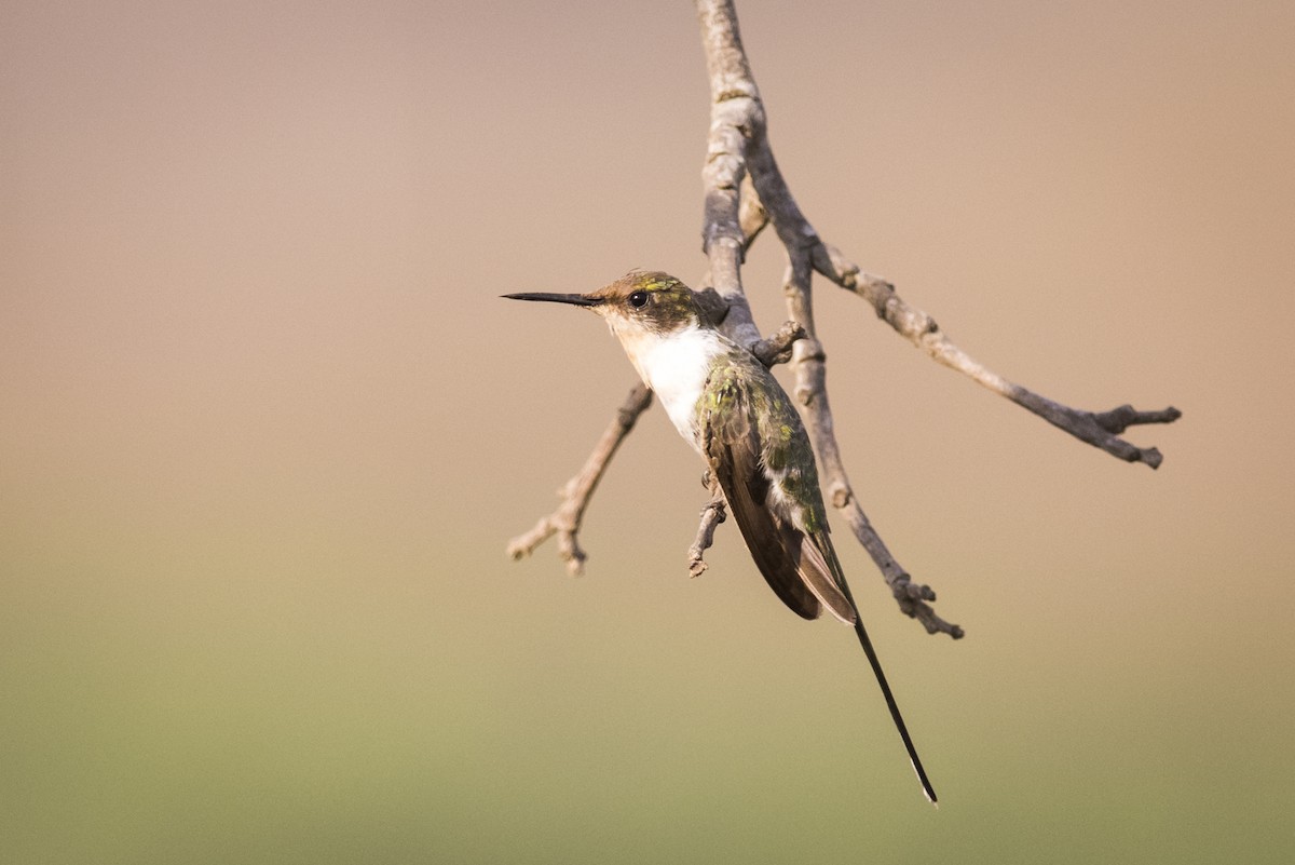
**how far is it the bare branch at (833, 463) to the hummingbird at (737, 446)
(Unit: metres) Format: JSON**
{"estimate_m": 0.013}

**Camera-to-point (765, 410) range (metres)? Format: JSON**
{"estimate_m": 0.254}

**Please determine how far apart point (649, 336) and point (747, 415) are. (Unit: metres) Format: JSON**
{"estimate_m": 0.022}

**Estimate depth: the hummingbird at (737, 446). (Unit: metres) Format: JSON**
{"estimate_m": 0.249}

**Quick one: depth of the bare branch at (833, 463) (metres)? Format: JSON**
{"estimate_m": 0.249}

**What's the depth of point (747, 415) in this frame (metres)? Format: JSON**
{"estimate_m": 0.251}

